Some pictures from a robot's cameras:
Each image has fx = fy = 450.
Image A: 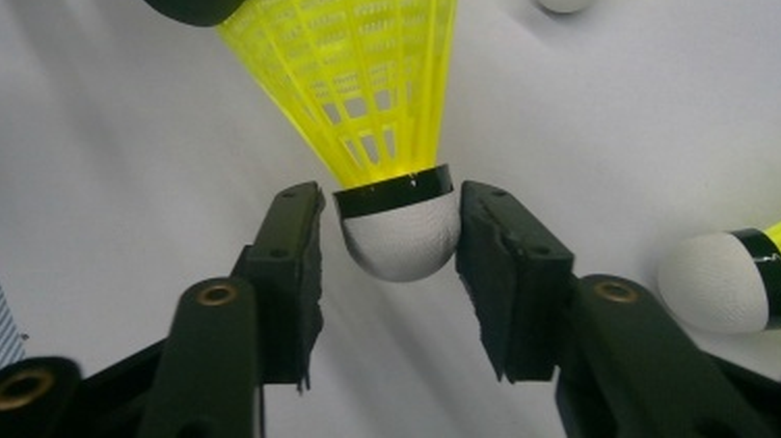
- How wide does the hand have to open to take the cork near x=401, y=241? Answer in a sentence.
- It's about 0.02 m across.
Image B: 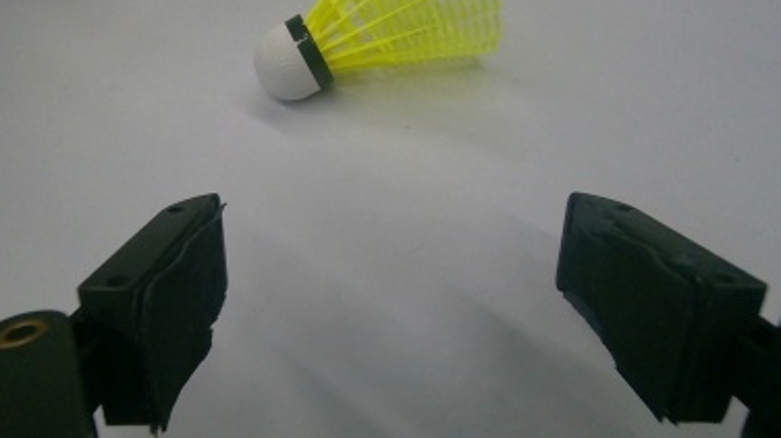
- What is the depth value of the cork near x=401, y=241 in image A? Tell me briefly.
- 0.08 m, roughly.
